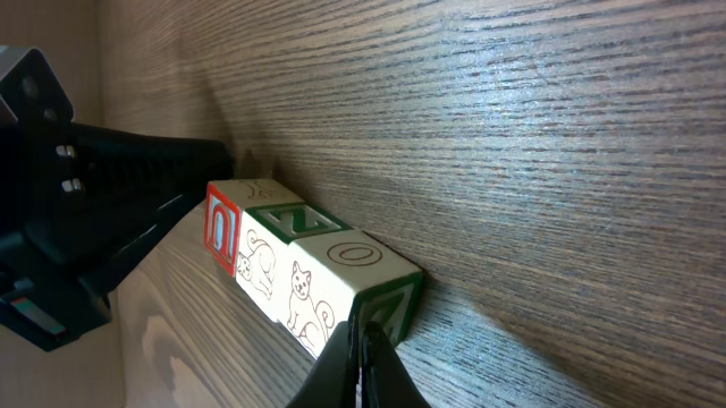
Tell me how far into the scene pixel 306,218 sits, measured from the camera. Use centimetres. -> 13.4 centimetres
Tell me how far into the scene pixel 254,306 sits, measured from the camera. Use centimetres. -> 19.4 centimetres
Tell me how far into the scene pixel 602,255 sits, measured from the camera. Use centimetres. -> 7.8 centimetres
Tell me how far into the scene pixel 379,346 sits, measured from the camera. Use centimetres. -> 7.6 centimetres
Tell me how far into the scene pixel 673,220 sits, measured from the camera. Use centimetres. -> 6.9 centimetres
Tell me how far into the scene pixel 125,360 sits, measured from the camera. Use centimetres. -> 46.2 centimetres
